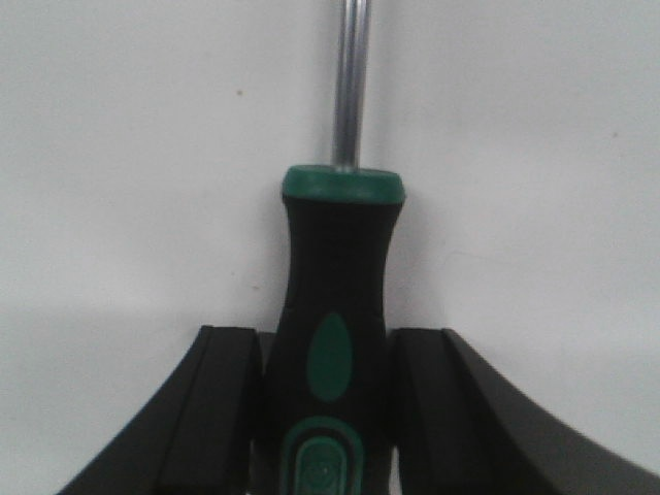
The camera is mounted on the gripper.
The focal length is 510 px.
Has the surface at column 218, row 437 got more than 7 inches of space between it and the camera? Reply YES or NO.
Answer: NO
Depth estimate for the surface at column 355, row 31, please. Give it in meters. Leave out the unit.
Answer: 0.107
